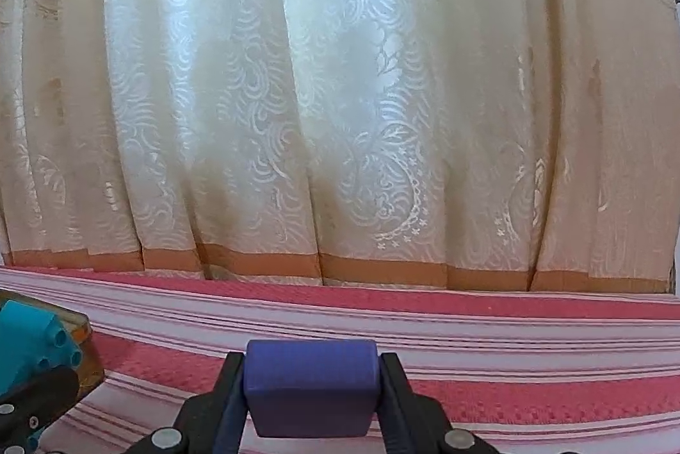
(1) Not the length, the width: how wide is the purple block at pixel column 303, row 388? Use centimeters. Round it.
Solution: 4 centimetres
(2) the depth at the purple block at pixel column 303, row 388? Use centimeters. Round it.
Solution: 10 centimetres
